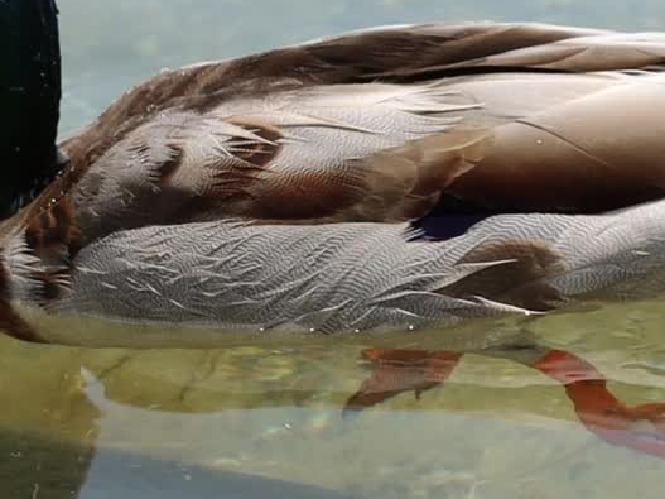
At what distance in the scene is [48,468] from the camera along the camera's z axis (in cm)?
493

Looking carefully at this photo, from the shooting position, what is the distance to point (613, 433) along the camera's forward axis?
497 cm

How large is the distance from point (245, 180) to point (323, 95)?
0.32 meters

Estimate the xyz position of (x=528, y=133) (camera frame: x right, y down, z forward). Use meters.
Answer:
(0.50, -0.30, 5.05)

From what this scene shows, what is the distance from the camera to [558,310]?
5.27 metres

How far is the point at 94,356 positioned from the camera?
550 cm

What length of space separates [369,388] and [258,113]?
0.78m

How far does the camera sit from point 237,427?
5.12 metres

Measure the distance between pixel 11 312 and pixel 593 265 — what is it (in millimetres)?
1571

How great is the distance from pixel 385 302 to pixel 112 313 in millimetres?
727

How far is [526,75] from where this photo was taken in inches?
205

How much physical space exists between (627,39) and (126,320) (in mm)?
1528

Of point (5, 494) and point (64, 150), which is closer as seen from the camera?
point (5, 494)

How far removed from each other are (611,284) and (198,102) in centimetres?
119

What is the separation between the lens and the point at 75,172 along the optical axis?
17.7 feet

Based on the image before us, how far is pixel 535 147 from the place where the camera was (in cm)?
504

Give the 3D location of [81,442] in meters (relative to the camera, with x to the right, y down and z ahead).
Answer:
(-0.63, 0.49, 5.08)

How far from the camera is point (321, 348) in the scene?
538 cm

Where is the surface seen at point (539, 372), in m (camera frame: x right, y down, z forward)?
(0.55, 0.33, 5.28)
